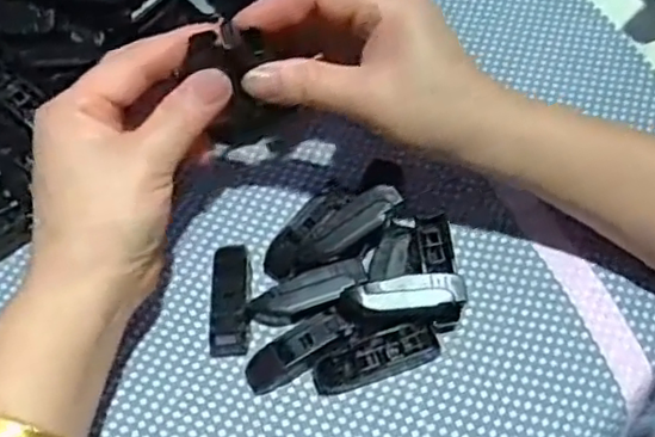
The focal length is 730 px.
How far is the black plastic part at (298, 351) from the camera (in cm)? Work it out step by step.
Edge pixels: (247, 383), (345, 320)
Physical span: about 5.4 cm
Span in pixels = sqrt((345 - 247)^2 + (383 - 320)^2) = 117 px
Distance = focal length * physical span / span in pixels = 730 * 5.4 / 117 = 33.7 cm
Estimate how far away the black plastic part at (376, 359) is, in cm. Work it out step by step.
Edge pixels: (313, 380), (437, 336)
Physical span: about 6.1 cm
Span in pixels = sqrt((437 - 313)^2 + (380 - 336)^2) = 132 px
Distance = focal length * physical span / span in pixels = 730 * 6.1 / 132 = 33.7 cm
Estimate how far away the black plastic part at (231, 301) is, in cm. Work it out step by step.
Edge pixels: (231, 245), (228, 356)
Physical span: about 5.3 cm
Span in pixels = sqrt((231 - 228)^2 + (356 - 245)^2) = 111 px
Distance = focal length * physical span / span in pixels = 730 * 5.3 / 111 = 34.9 cm
